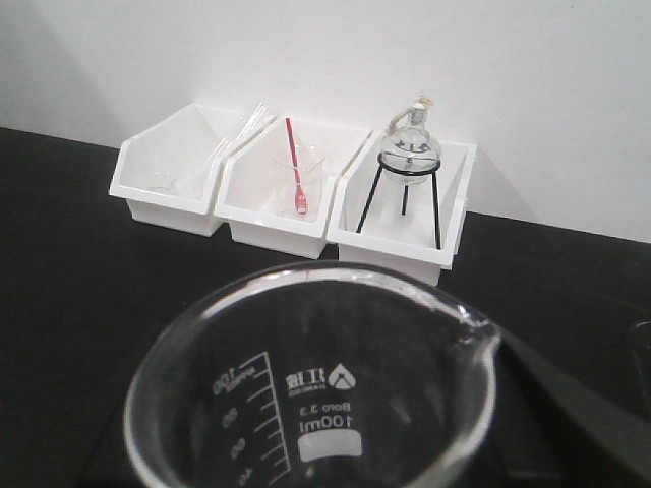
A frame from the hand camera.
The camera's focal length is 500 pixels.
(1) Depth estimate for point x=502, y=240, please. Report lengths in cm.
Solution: ~72.7 cm
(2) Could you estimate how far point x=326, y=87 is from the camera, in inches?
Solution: ~30.2 in
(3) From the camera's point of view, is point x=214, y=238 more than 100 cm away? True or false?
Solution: false
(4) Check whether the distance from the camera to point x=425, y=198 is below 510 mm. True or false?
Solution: false
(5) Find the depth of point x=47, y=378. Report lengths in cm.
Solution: ~50.1 cm
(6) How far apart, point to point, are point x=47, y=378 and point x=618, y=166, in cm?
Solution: ~74.1 cm
